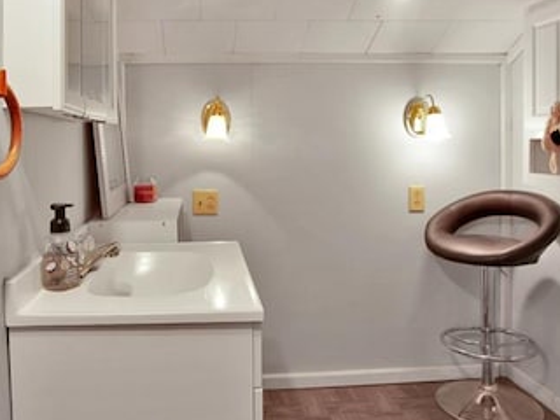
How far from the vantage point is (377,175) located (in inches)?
104

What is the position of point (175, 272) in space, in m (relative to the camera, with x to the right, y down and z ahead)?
(-0.35, 0.20, 1.66)

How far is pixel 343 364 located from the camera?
2.73 metres

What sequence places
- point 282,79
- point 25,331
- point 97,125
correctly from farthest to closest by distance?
point 282,79 → point 97,125 → point 25,331

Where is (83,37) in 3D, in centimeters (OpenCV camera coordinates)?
(-52, -46, 126)

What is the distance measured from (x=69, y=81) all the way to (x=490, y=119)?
2.24 meters

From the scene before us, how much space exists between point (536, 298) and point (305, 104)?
1.42 m

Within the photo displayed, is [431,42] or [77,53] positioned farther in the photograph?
[431,42]

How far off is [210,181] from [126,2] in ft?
3.03

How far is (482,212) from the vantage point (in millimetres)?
2579

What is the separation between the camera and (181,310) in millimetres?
1113

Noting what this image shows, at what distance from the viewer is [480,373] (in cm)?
290

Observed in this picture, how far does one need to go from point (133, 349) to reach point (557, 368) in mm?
2129

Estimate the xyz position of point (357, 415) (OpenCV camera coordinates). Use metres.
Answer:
(0.33, 0.92, 2.46)

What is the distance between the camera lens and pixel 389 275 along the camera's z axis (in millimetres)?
2716

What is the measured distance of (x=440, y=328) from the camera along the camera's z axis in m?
2.81

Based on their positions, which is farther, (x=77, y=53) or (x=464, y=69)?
(x=464, y=69)

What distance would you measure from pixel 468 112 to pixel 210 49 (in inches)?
52.5

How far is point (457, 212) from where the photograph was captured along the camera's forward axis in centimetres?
257

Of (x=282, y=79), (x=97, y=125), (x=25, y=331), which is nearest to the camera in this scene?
(x=25, y=331)

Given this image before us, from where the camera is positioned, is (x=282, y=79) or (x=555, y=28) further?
(x=282, y=79)

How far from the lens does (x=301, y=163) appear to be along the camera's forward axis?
2561 millimetres

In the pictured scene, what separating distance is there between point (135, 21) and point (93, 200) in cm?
81
